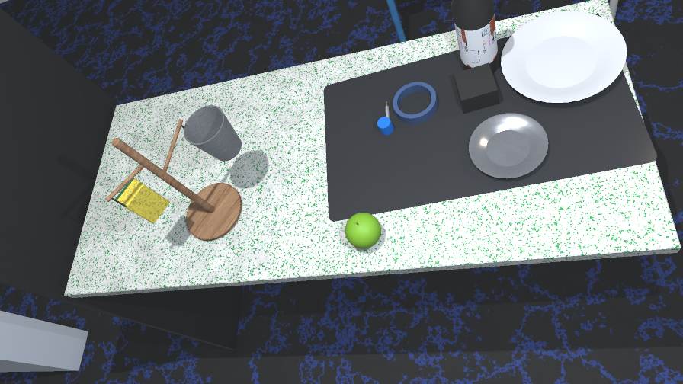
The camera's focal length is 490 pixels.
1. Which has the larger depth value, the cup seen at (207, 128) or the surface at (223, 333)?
surface at (223, 333)
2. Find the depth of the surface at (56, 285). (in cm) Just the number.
117.3
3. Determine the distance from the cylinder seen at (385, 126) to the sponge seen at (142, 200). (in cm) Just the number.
51.8
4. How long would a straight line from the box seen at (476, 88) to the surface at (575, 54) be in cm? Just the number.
21.7
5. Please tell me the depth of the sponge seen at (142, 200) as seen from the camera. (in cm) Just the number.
96.6
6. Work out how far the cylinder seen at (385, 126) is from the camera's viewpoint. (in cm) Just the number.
104.9
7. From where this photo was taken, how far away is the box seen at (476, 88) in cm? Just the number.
99.1
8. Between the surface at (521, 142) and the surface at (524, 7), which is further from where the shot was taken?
surface at (524, 7)
